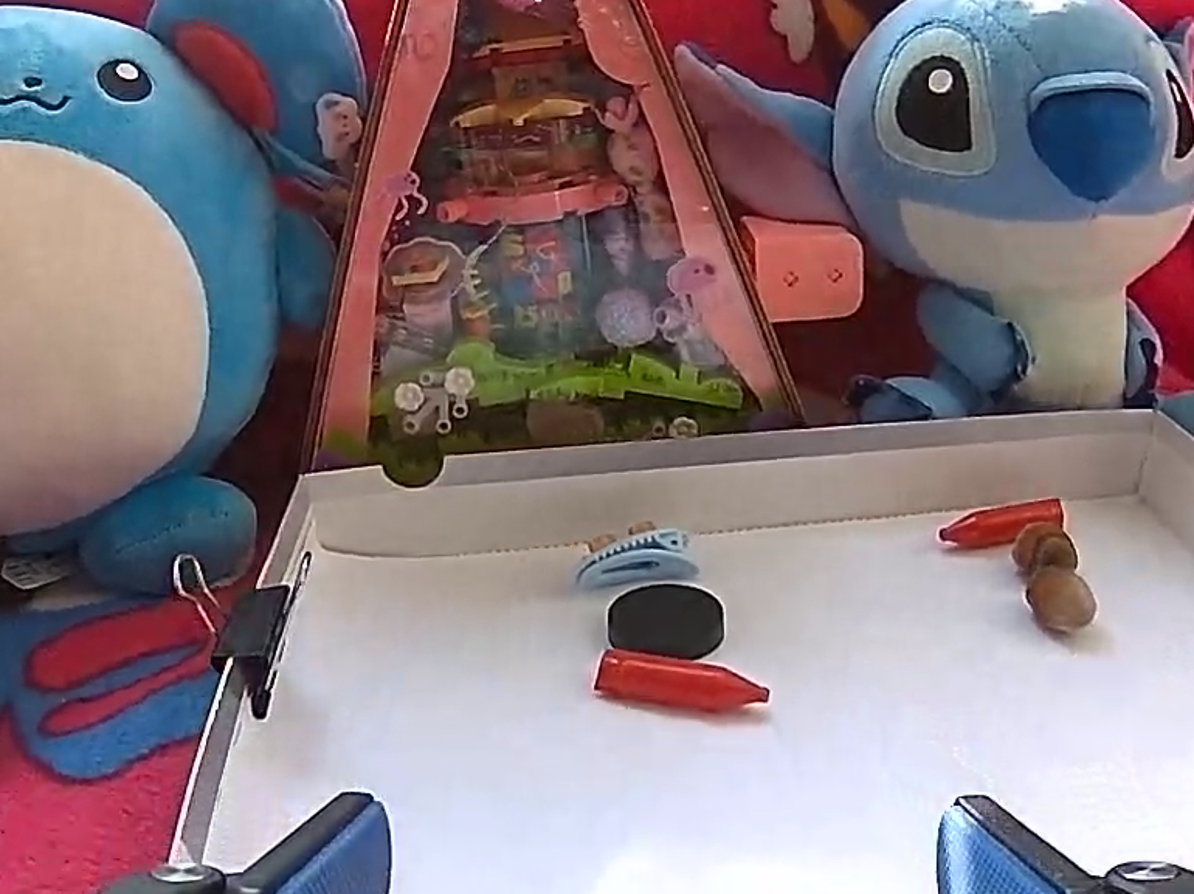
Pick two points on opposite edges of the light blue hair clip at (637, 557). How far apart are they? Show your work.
True span ≈ 3.4 cm
Opposite edges: (578, 565), (689, 551)
Apparent span = √((689 − 578)² + (565 − 551)²) = 112 px
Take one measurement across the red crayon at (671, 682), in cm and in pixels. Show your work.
True span ≈ 4.5 cm
Opposite edges: (598, 671), (768, 698)
Apparent span = √((768 − 598)² + (698 − 671)²) = 172 px
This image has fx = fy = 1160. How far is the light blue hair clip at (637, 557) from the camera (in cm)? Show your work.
Distance = focal length × true span / apparent span = 1160 × 3.4 / 112 = 35.2 cm
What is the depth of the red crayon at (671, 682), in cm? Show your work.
Distance = focal length × true span / apparent span = 1160 × 4.5 / 172 = 30.3 cm
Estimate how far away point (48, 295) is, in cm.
29.7
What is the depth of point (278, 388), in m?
0.387
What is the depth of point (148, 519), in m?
0.351
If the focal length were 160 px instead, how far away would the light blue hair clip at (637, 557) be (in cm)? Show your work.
Distance = focal length × true span / apparent span = 160 × 3.4 / 112 = 4.9 cm
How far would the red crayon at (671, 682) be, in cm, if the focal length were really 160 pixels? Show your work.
Distance = focal length × true span / apparent span = 160 × 4.5 / 172 = 4.2 cm
